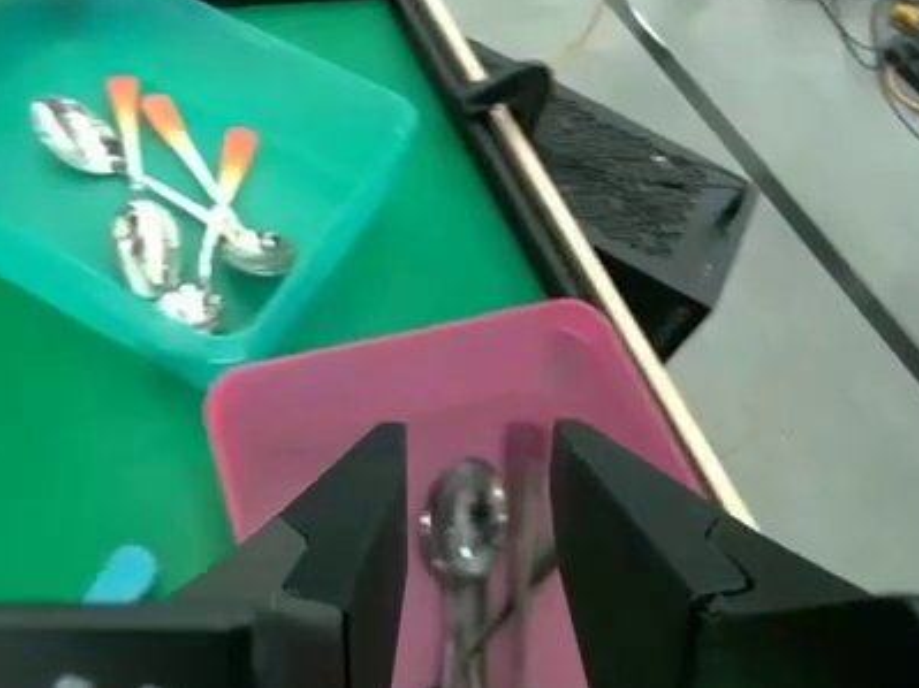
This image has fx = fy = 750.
The distance between the lens and the pink tray at [348, 408] is 35.1 cm.
